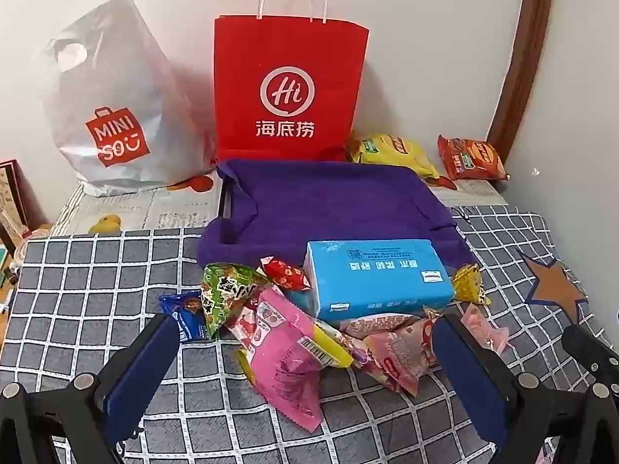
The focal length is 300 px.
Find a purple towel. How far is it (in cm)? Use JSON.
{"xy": [286, 204], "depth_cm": 47.0}
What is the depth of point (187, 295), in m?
0.318
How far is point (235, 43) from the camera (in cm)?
37.2
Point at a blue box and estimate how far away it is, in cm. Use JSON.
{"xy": [401, 275], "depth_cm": 31.1}
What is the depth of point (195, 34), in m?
0.450
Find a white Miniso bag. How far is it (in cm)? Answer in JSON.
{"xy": [118, 114], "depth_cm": 35.6}
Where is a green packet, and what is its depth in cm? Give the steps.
Position in the image: (228, 286)
Endpoints: (203, 272), (238, 308)
Size in the image = sqrt((238 - 203)^2 + (308 - 272)^2) = 50 px
Actual size: about 4.9 cm
Depth = focal length * actual size / size in the image = 300 * 4.9 / 50 = 29.4 cm
